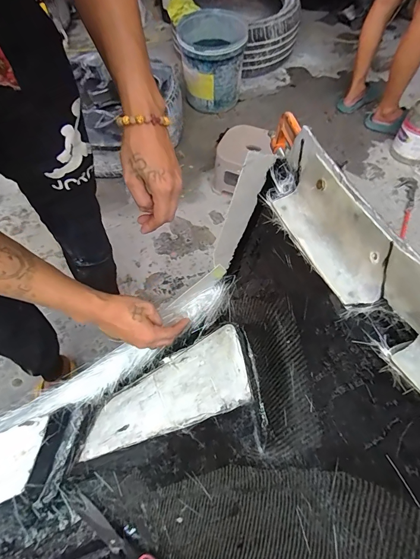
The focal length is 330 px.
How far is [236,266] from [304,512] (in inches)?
13.22

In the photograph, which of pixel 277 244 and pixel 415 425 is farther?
pixel 277 244

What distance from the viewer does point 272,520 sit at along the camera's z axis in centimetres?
43.2

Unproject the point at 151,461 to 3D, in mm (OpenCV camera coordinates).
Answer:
(-98, 307, 562)

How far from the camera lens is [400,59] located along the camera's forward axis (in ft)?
4.251

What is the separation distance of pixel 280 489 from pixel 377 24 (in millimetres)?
1684

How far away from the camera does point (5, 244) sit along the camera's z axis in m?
0.387

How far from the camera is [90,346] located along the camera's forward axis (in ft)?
3.451

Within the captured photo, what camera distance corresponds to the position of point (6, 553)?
1.971 feet

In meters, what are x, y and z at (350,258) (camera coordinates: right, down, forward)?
(0.127, -0.019, 0.301)

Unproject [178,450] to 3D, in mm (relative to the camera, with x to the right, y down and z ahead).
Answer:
(-50, 272, 531)

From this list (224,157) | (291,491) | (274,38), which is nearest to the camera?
(291,491)

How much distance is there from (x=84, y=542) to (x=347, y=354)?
1.895ft

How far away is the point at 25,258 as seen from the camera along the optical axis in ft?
1.322

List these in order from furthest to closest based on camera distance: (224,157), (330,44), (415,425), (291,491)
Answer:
(330,44)
(224,157)
(291,491)
(415,425)

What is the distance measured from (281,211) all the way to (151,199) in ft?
0.593

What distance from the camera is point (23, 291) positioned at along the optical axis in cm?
40.4

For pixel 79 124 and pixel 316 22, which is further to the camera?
pixel 316 22

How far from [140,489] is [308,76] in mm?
2014

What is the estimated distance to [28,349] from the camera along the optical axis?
75.2cm

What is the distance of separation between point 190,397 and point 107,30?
473 millimetres

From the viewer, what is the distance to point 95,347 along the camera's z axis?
1048 mm
